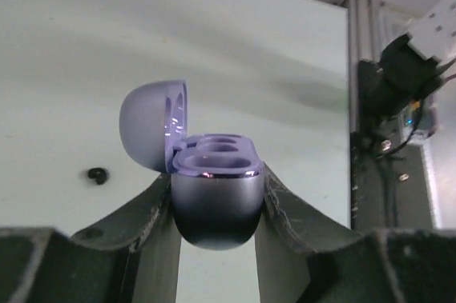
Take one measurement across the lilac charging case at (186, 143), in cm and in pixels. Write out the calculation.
True size ~ 5.4 cm
Edges: (147, 84), (249, 237)
Size in pixels = sqrt((249 - 147)**2 + (237 - 84)**2) = 184 px
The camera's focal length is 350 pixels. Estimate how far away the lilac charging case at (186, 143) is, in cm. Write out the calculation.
Depth = focal length * true size / size in pixels = 350 * 5.4 / 184 = 10.3 cm
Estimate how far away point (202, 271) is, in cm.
39.9
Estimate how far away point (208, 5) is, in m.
0.660
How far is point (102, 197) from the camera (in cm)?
42.6
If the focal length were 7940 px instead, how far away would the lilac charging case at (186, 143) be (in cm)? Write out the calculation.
Depth = focal length * true size / size in pixels = 7940 * 5.4 / 184 = 233.0 cm
